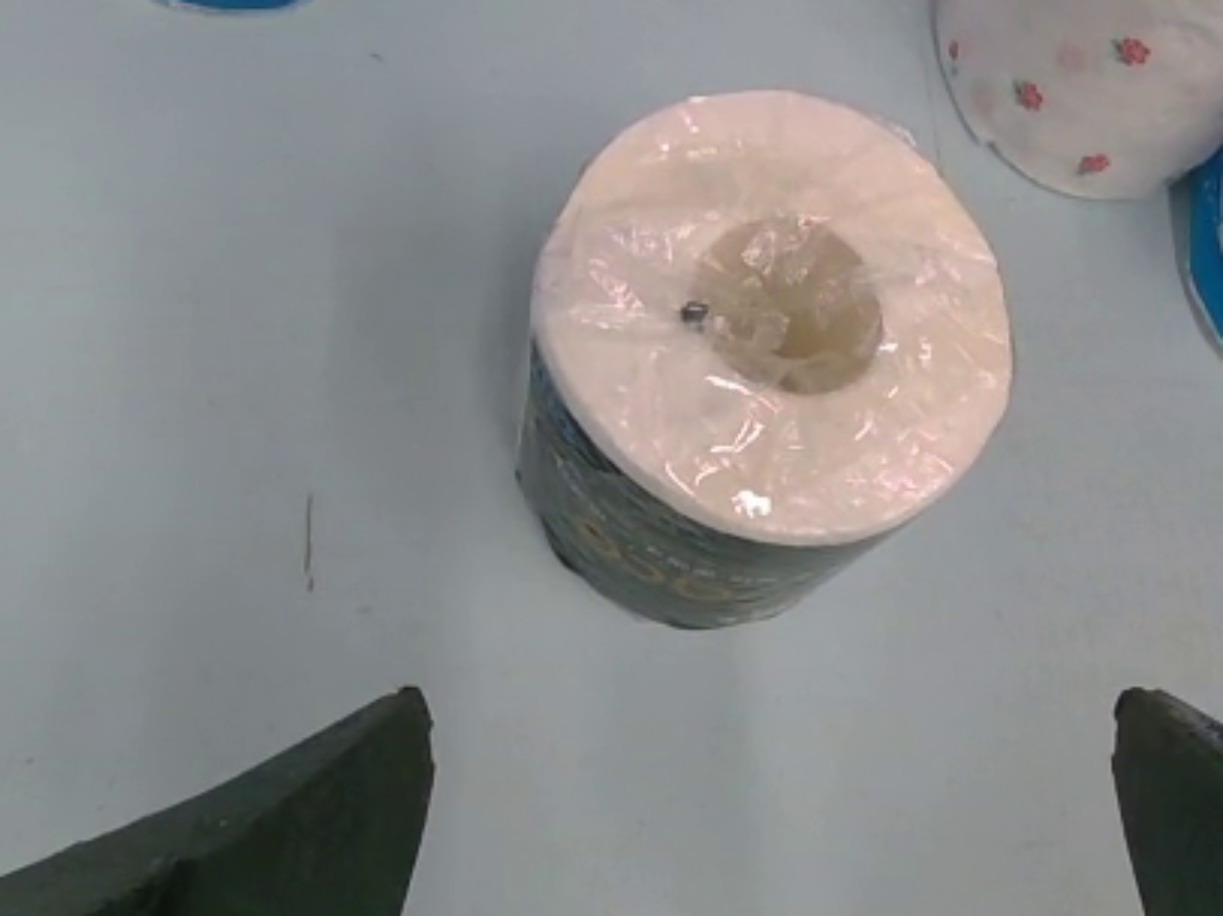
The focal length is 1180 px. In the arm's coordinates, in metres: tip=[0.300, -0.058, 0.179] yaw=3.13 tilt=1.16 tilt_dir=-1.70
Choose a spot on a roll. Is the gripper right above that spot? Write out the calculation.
Roll: pixel (775, 335)
Where the gripper would land: (615, 805)
Offset right in the image ~ 0.018 m
Offset up in the image ~ 0.085 m
Image right, in the arm's axes = (cos(yaw), sin(yaw)) = (cos(3.13), sin(3.13)) = (-1.000, 0.012)
Image up, in the arm's axes = (-sin(yaw), cos(yaw)) = (-0.012, -1.000)
Move = offset right * image right + offset up * image up = 0.018 * (-1.000, 0.012) + 0.085 * (-0.012, -1.000) = (-0.019, -0.085) m
Target = tip + move = (0.300, -0.058) + (-0.019, -0.085) = (0.281, -0.143) m
Distance to move = sqrt((-0.019)**2 + (-0.085)**2) = 0.087 m
Lined up (within 0.02 m)? 0.087 >= 0.02, so no
